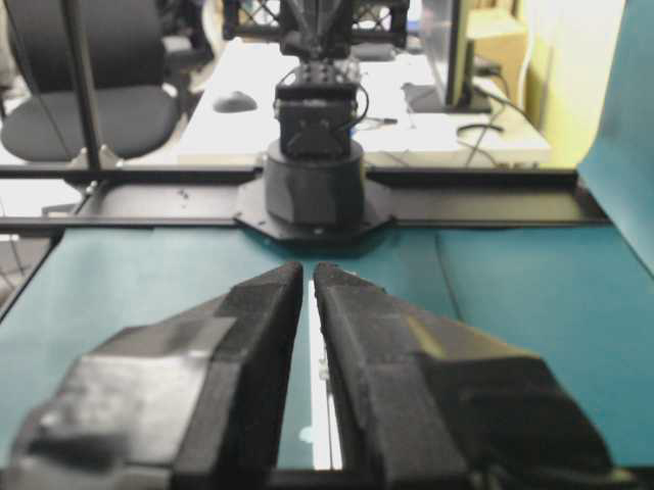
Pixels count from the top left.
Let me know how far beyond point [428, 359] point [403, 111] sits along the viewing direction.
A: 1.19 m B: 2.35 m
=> A: 1.19 m
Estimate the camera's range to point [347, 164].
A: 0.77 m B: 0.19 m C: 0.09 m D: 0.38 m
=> A: 0.77 m
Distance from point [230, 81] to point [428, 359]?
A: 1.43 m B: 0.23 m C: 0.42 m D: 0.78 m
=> A: 1.43 m
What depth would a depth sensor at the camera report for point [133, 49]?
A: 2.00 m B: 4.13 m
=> A: 2.00 m
